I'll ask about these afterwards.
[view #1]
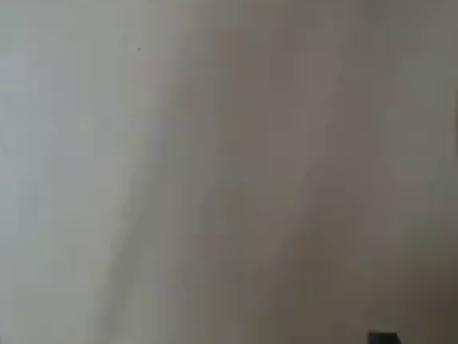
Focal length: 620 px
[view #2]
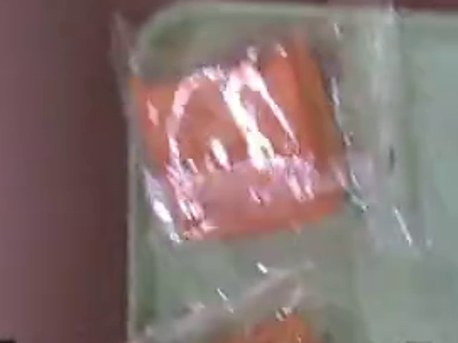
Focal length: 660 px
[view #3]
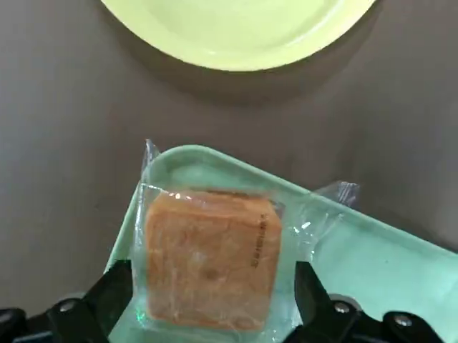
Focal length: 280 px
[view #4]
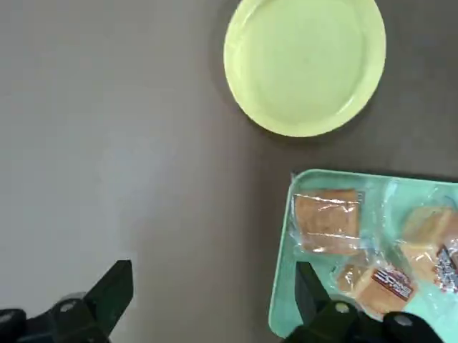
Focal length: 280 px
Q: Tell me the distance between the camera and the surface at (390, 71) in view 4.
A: Approximately 33.7cm.
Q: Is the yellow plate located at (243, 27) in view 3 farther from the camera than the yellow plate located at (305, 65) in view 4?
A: No.
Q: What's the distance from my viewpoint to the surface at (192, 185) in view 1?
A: Approximately 52.6cm.
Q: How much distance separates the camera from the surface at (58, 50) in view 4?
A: Approximately 34.0cm.
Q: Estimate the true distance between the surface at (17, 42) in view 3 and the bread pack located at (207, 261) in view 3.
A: Approximately 16.9cm.
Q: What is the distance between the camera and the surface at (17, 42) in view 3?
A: Approximately 16.2cm.
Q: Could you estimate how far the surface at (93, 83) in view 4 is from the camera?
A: Approximately 34.8cm.
